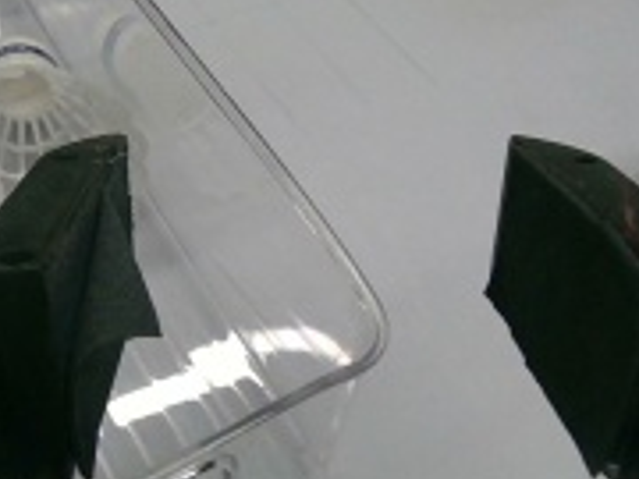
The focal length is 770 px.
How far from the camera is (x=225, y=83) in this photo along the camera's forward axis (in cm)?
29.0

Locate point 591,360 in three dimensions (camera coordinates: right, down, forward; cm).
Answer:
(3.1, 1.4, 9.0)

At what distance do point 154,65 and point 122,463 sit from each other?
107mm

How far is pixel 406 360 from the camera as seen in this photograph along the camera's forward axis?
8.99 inches

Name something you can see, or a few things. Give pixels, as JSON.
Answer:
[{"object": "clear plastic tray", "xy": [307, 260]}]

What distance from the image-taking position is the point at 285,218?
0.166 metres

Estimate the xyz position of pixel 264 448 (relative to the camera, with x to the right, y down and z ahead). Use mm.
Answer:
(-15, 56, 205)

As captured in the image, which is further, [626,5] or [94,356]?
[626,5]

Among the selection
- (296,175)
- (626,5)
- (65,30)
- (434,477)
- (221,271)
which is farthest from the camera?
(626,5)

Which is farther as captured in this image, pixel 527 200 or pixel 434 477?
pixel 434 477

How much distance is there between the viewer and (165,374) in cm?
21.4

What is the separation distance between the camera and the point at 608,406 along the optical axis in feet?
0.287

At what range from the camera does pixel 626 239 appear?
0.086 meters

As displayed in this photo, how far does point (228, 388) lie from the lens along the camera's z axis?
0.214m

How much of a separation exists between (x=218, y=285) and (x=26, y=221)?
151 mm

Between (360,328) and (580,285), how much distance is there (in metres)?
0.063

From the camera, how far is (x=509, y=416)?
0.221m
